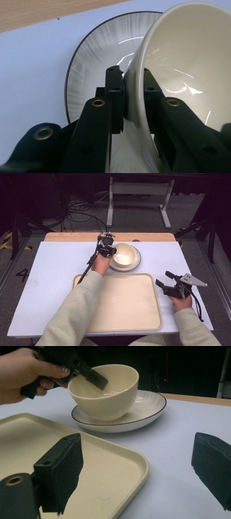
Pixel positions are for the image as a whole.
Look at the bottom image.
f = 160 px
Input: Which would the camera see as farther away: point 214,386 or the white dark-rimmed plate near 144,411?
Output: point 214,386
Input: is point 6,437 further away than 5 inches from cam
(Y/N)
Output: Y
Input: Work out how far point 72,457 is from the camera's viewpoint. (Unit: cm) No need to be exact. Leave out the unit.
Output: 8
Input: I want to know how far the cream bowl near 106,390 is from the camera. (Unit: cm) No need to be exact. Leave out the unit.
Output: 32
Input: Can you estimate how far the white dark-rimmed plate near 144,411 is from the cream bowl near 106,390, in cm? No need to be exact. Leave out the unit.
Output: 9
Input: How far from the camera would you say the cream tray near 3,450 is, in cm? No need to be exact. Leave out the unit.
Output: 27
